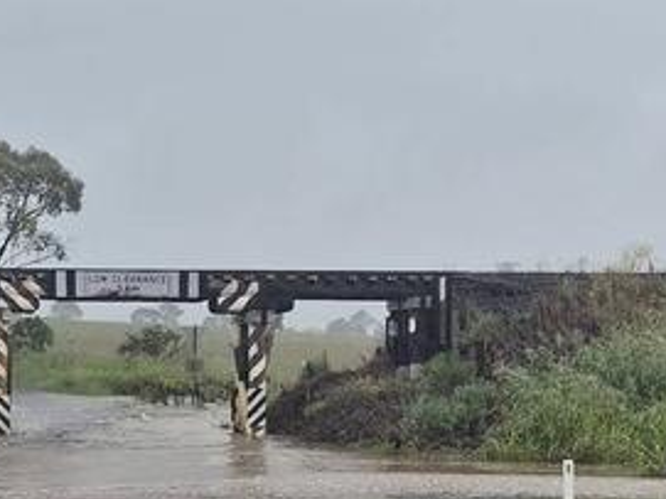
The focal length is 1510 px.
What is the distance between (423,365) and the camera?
3620 cm

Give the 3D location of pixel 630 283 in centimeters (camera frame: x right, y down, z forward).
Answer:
(726, 85, 3770)

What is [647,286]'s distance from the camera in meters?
37.7

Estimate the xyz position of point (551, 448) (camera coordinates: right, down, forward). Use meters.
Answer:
(4.01, 3.67, 28.12)

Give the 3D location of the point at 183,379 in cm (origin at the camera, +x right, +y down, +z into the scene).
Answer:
(-691, 602, 6932)

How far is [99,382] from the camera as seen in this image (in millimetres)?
67225

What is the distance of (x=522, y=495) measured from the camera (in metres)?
20.7

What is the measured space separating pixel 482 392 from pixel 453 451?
69.4 inches

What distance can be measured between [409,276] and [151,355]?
3962 centimetres

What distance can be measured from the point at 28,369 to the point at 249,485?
49.0 m

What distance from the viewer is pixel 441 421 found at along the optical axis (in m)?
30.7

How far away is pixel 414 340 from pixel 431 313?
35.0 inches

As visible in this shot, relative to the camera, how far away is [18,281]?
116 ft

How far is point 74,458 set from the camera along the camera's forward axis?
27.9 metres

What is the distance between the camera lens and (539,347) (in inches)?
1345

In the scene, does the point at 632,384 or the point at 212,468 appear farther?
the point at 632,384

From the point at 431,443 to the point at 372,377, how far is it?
9.81m

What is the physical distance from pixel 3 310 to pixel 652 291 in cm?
1569

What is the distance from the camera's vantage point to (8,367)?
35400mm
